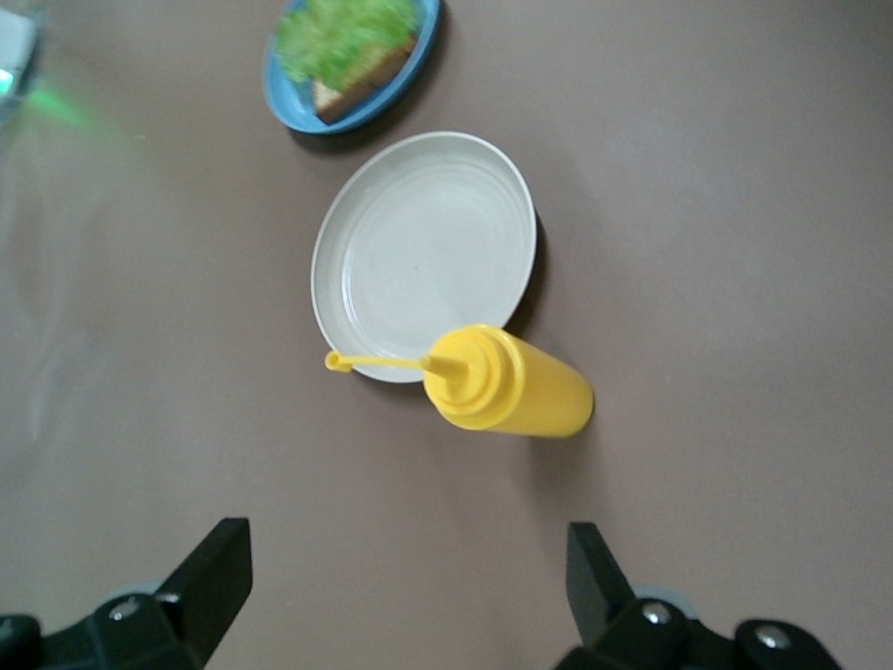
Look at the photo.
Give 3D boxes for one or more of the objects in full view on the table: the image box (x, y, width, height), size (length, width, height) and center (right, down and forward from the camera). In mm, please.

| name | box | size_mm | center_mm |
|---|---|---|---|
| yellow squeeze bottle | [327, 325, 267, 112] | [66, 42, 162] | [34, 36, 290] |

